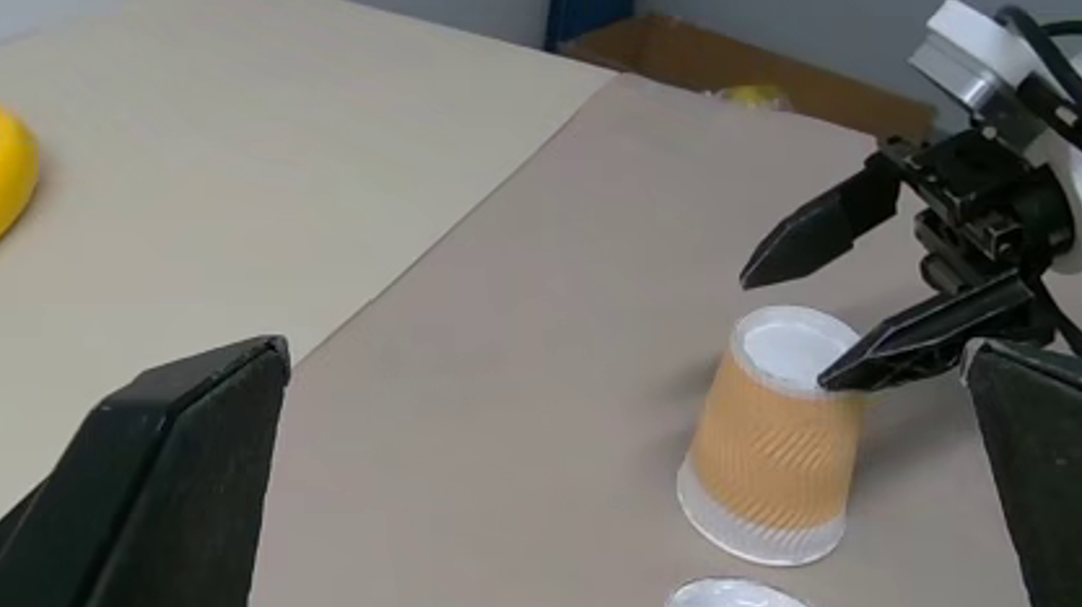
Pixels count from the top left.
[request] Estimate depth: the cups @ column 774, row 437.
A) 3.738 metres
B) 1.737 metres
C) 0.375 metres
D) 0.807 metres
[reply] C
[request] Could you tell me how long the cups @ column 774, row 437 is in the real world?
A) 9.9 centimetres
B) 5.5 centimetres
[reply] A
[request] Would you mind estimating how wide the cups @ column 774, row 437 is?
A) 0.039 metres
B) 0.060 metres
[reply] B
